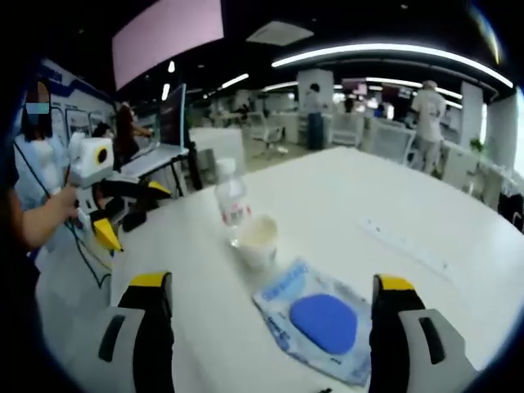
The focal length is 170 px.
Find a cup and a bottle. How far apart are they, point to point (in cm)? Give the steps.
Cup: at (257, 237), depth ≈ 28.9 cm
Bottle: at (230, 191), depth ≈ 28.3 cm
Offset in the image plane ≈ 8.8 cm
Depth offset = 28.9 - 28.3 = 0.6 cm
Distance = √(offset in the image plane² + depth offset²) = √(8.8² + 0.6²) = 8.8 cm
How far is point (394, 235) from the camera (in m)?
0.32
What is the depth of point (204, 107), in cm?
468.9
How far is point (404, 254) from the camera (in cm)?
26.9
